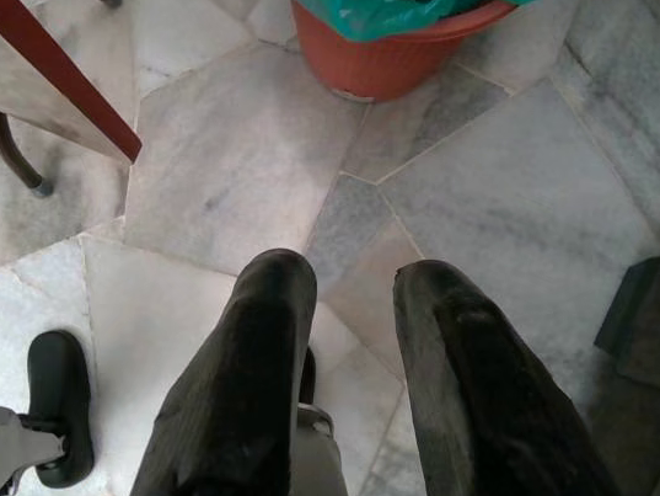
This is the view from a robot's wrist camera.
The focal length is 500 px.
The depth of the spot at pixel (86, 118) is 12 inches.
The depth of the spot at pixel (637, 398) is 21 inches.
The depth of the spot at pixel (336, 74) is 24 inches.
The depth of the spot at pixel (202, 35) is 26 inches.
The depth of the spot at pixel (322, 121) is 26 inches.
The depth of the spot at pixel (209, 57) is 26 inches.
